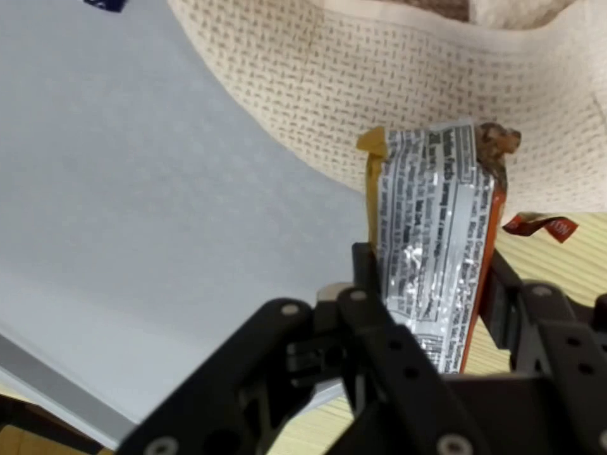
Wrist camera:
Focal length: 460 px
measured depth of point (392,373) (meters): 0.09
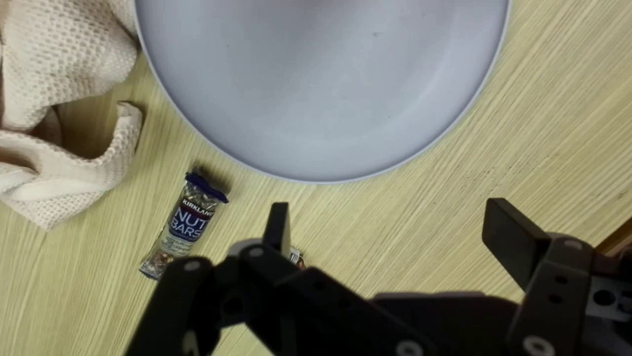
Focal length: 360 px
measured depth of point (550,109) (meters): 0.30
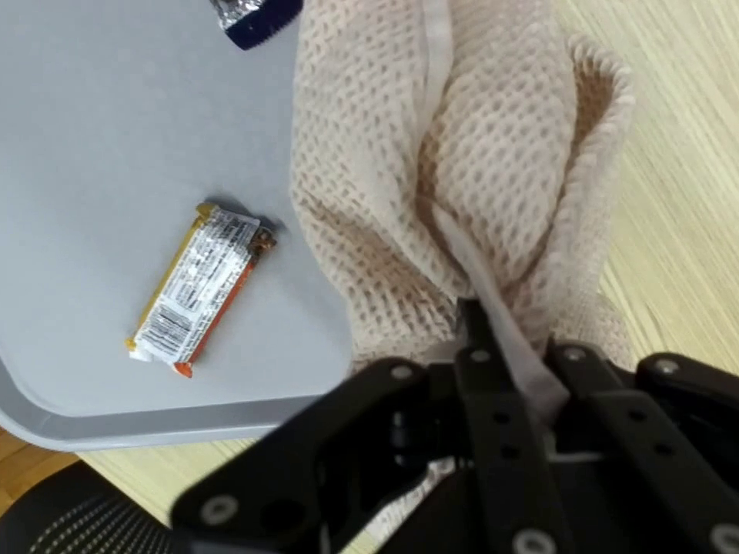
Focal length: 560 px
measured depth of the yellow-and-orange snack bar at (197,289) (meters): 0.34
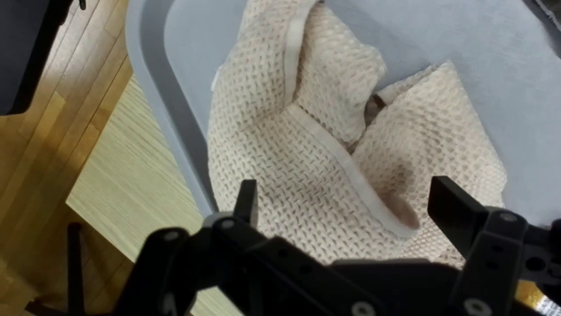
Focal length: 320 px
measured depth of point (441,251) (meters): 0.19
